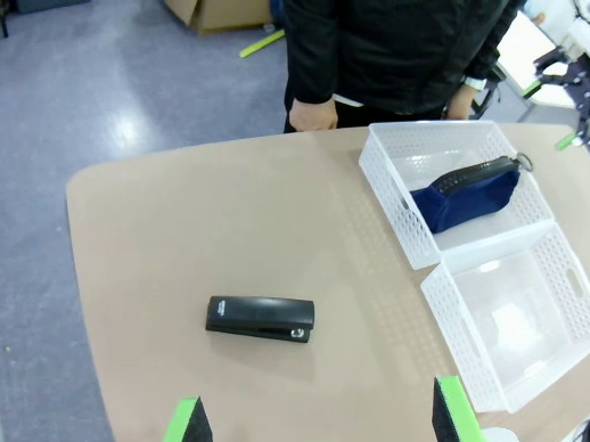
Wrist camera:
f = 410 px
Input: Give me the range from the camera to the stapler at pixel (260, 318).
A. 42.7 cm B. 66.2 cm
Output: A. 42.7 cm
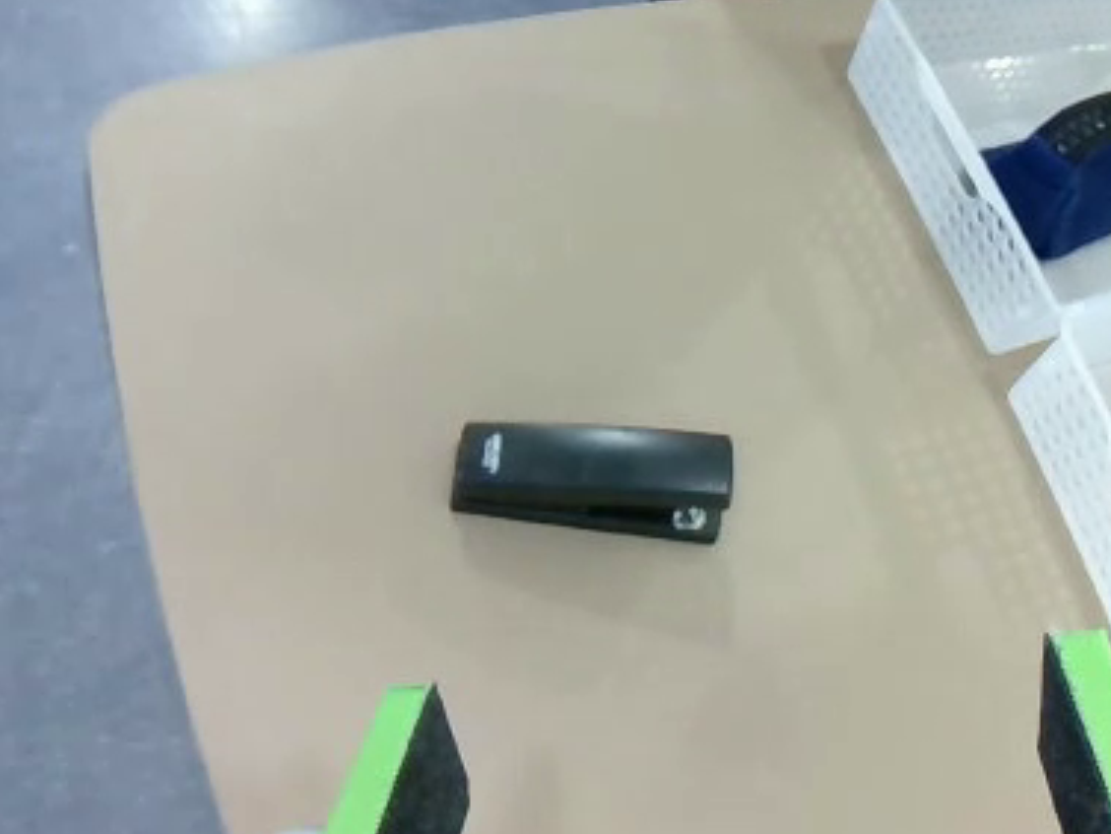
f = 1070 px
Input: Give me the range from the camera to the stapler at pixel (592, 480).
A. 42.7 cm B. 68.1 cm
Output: A. 42.7 cm
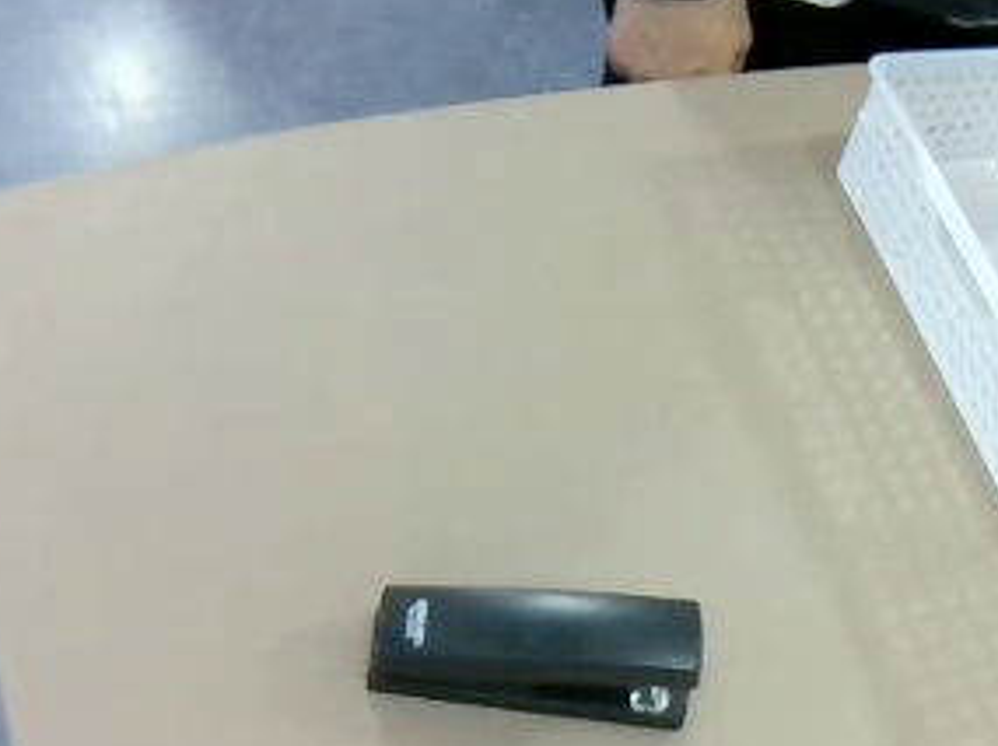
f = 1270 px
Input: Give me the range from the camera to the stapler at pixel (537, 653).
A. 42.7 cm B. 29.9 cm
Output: A. 42.7 cm
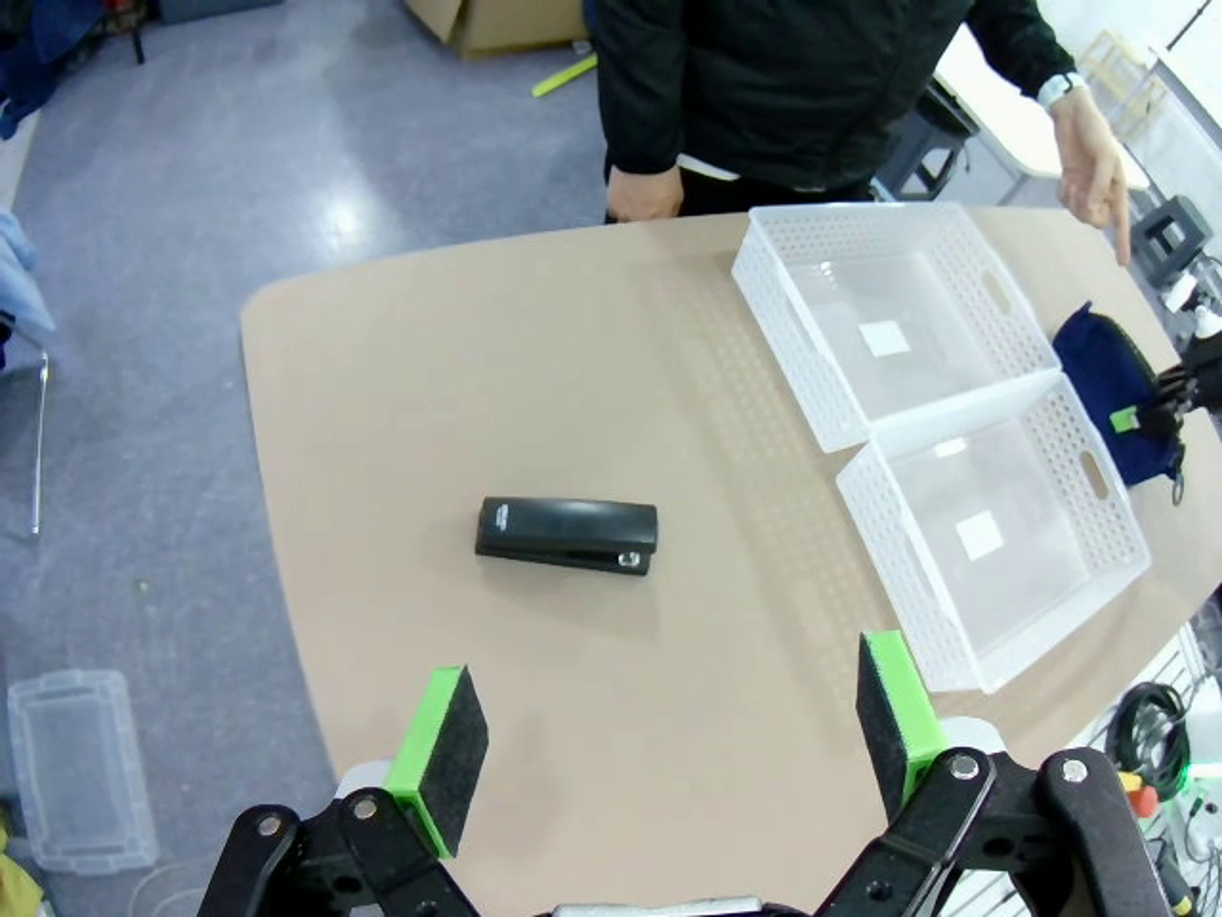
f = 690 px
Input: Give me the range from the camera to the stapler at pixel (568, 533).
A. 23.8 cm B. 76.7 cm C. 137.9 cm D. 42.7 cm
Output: D. 42.7 cm
